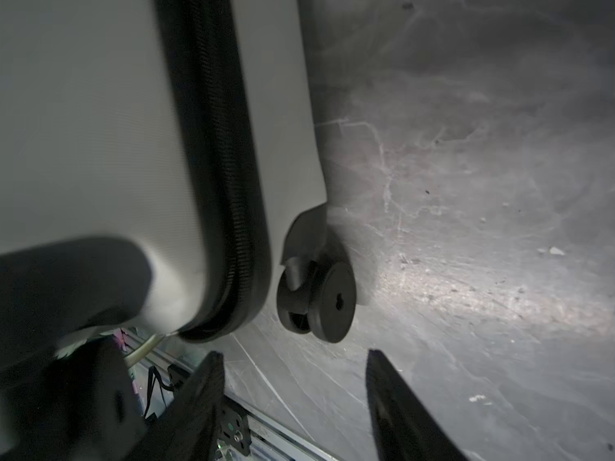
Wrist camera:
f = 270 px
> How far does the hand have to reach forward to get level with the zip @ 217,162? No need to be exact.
Roughly 5 centimeters.
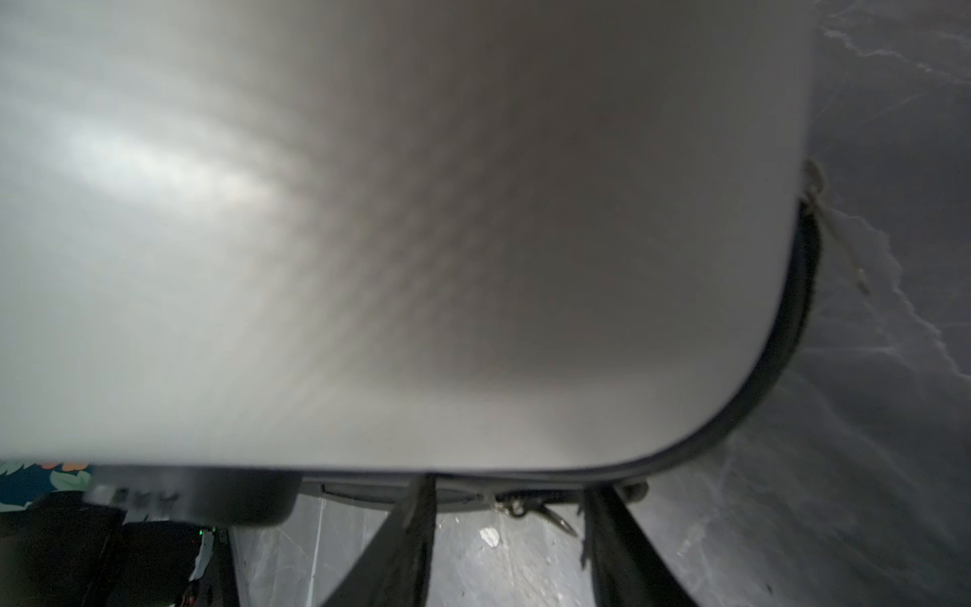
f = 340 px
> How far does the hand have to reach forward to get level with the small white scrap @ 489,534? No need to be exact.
Roughly 6 centimeters.
